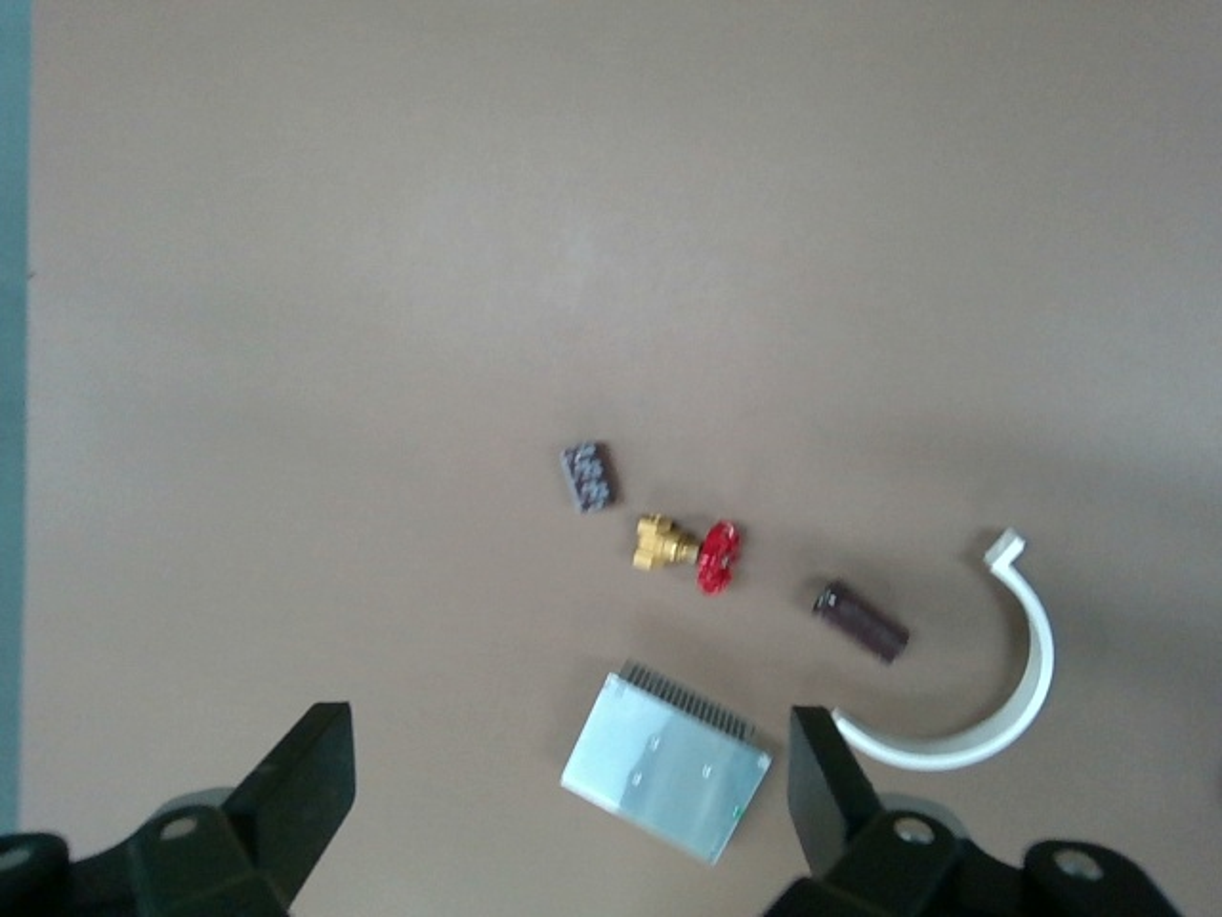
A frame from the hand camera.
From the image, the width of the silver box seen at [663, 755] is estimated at 12.8 cm.
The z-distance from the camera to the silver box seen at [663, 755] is 53.8 cm.
